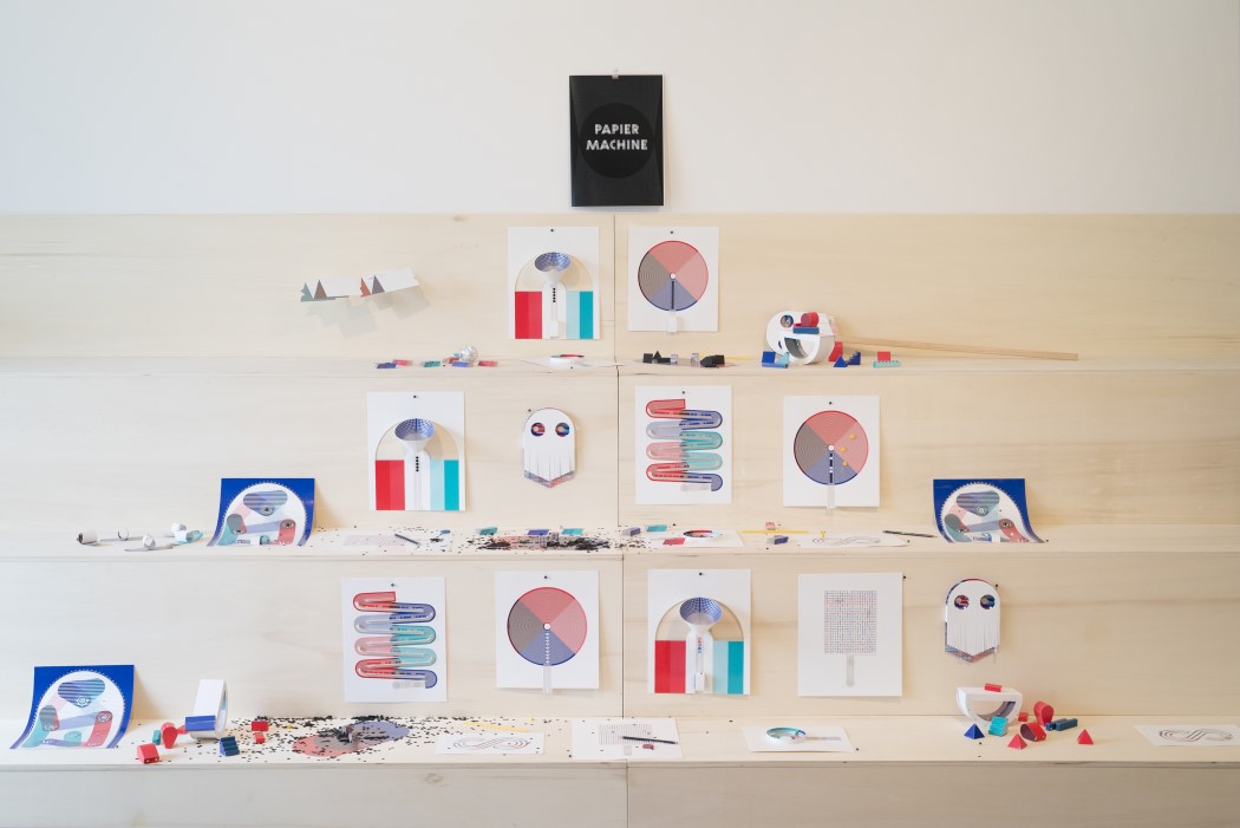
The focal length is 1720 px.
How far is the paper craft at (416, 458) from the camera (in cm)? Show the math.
Endpoints: (416, 392), (416, 511)
Real size ≈ 29.9 cm
Size in pixels = 511 - 392 = 119 px
Distance = focal length · real size / size in pixels = 1720 · 29.9 / 119 = 432.2 cm
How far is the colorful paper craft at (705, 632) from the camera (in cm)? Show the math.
Endpoints: (698, 569), (698, 694)
Real size ≈ 25.8 cm
Size in pixels = 694 - 569 = 125 px
Distance = focal length · real size / size in pixels = 1720 · 25.8 / 125 = 355.0 cm
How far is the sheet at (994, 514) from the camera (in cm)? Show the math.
Endpoints: (933, 480), (1043, 542)
Real size ≈ 30.3 cm
Size in pixels = √((1043 - 933)² + (542 - 480)²) = 126 px
Distance = focal length · real size / size in pixels = 1720 · 30.3 / 126 = 413.6 cm
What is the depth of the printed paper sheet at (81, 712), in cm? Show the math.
Endpoints: (11, 748), (133, 665)
Real size ≈ 29.9 cm
Size in pixels = √((133 - 11)² + (748 - 665)²) = 148 px
Distance = focal length · real size / size in pixels = 1720 · 29.9 / 148 = 347.5 cm
